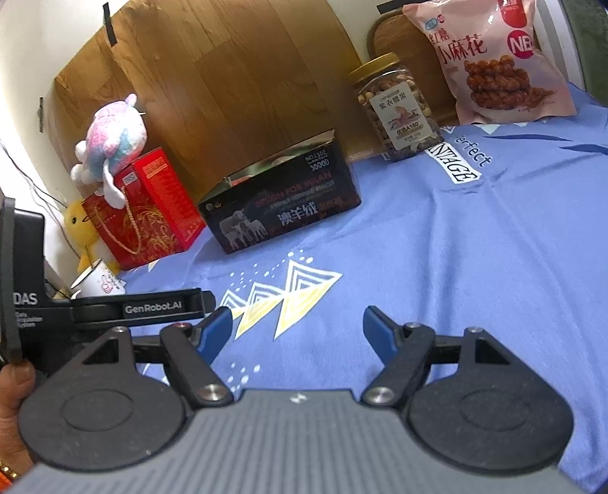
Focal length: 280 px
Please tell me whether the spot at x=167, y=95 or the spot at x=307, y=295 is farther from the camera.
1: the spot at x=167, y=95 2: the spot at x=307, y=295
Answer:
1
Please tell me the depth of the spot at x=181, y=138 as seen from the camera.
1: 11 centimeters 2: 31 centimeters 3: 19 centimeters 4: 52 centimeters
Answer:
4
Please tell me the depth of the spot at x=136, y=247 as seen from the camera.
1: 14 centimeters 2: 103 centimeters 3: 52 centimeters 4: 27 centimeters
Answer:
3
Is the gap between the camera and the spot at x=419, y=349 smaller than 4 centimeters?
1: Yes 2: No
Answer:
2
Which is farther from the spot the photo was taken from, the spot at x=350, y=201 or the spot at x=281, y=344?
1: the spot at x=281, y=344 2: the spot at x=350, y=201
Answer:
2
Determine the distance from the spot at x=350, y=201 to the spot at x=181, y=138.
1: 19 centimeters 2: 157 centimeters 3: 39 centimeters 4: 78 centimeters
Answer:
3
